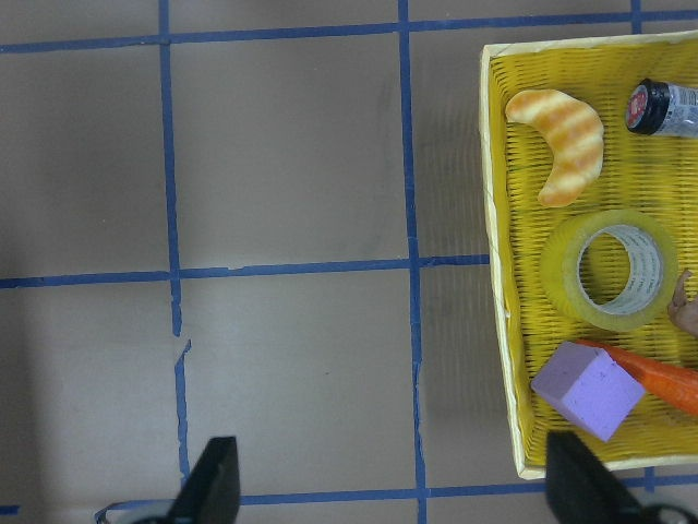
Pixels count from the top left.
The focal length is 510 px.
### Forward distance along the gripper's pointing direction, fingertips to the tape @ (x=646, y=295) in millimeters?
312

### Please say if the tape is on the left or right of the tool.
right

